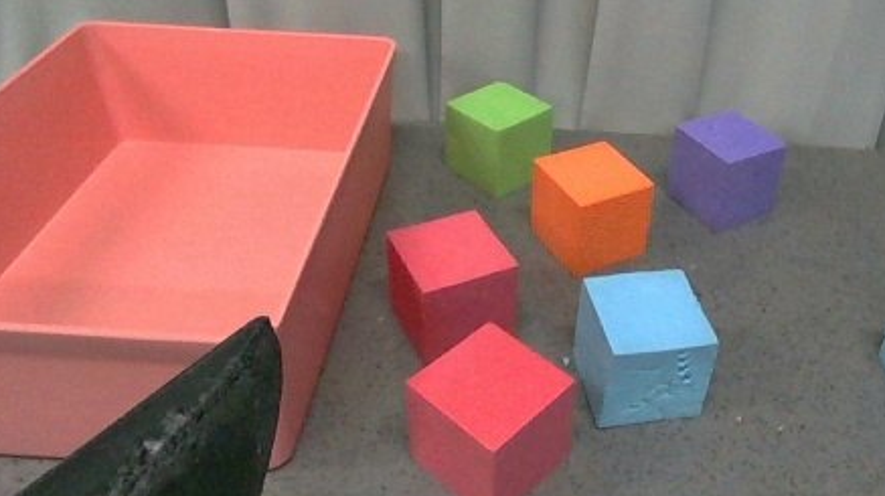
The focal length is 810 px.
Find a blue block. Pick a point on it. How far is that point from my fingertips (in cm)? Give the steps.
Where the fingertips would meet: at (608, 372), depth ≈ 10.2 cm
Blue block: at (645, 337), depth ≈ 42.2 cm
Ahead = object depth - fingertip depth = 42.2 - 10.2 = 32.0 cm
Right of the fingertips ≈ 4.7 cm
Down from the fingertips ≈ 4.9 cm
Distance = √(ahead² + right² + down²) = √(32.0² + 4.7² + 4.9²) = 32.7 cm
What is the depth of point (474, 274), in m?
0.455
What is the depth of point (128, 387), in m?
0.364
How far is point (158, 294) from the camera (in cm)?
51.2
